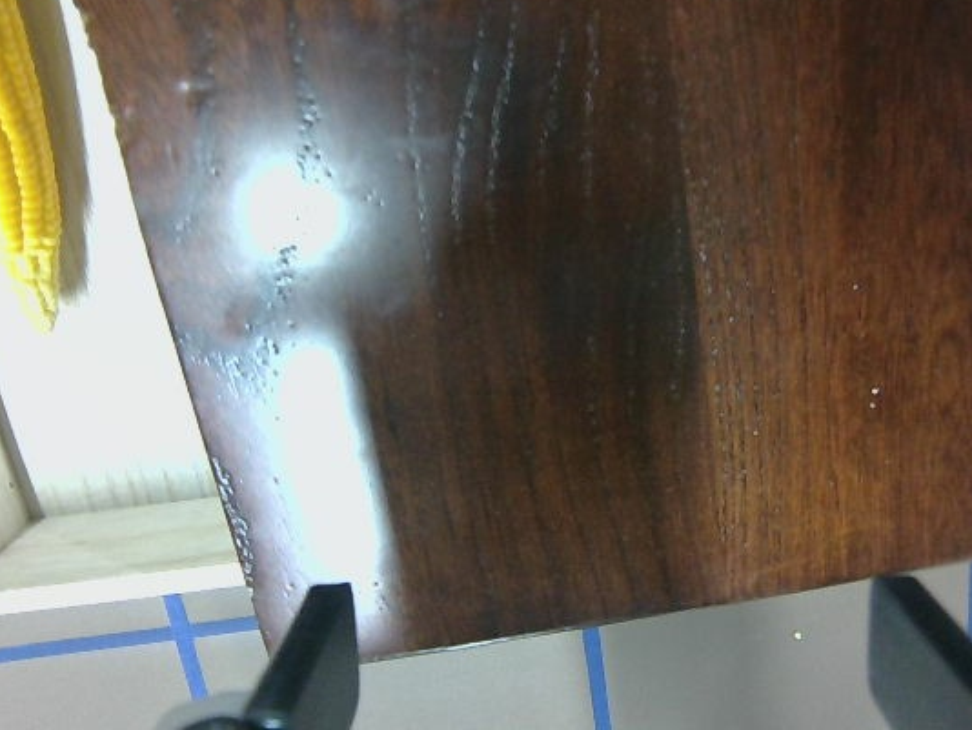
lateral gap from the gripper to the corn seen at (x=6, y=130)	left: 181 mm
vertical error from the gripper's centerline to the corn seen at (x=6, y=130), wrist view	up: 97 mm
